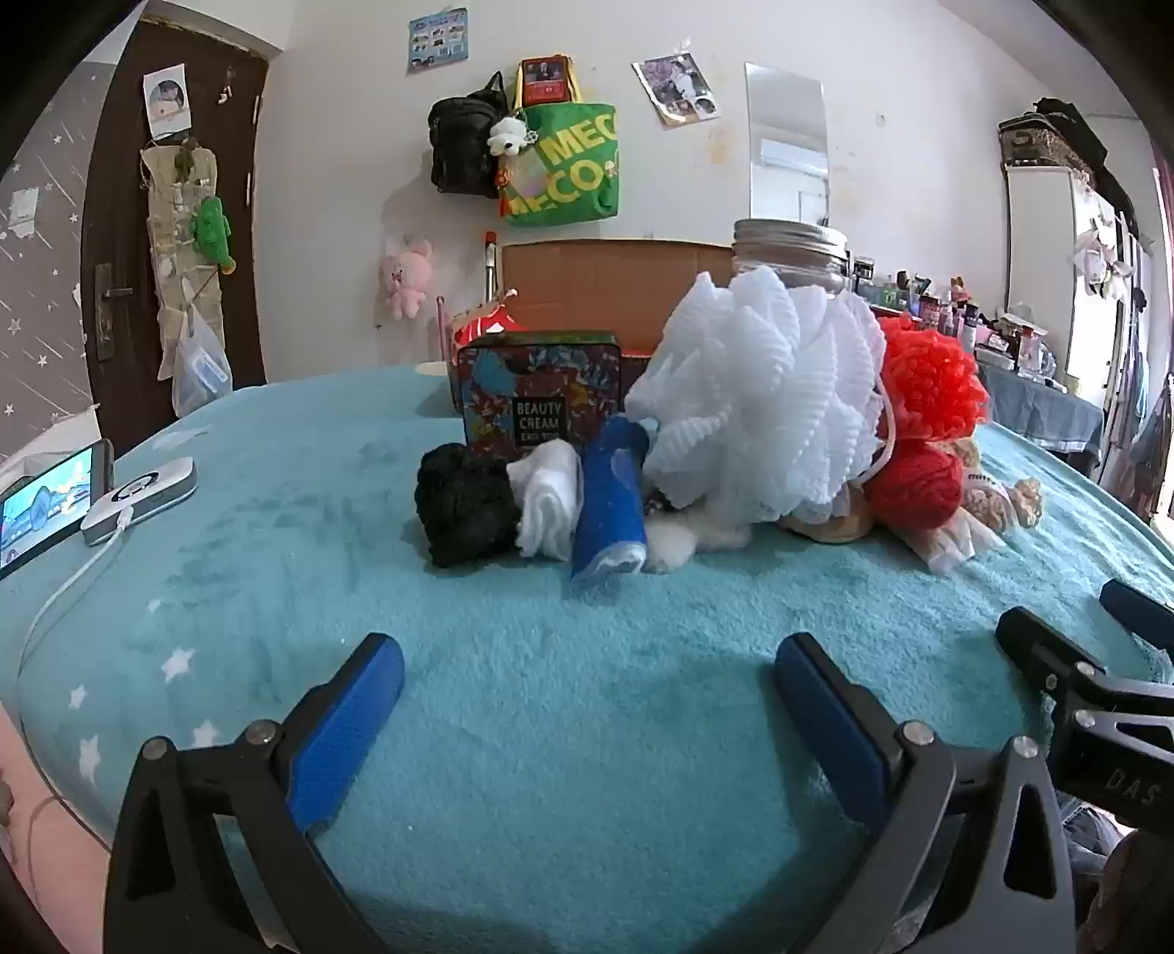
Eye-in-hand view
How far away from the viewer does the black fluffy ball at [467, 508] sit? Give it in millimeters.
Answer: Close to 142 millimeters.
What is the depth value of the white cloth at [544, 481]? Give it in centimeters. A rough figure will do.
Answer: I'd estimate 14 centimeters.
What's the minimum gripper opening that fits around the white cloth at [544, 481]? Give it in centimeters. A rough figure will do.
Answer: Something like 2 centimeters.
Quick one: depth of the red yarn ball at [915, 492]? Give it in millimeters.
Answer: It's about 135 millimeters away.
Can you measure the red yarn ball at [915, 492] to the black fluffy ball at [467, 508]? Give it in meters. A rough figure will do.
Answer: That's roughly 0.16 meters.
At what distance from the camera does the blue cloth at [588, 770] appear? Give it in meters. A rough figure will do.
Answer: It's 0.09 meters away.
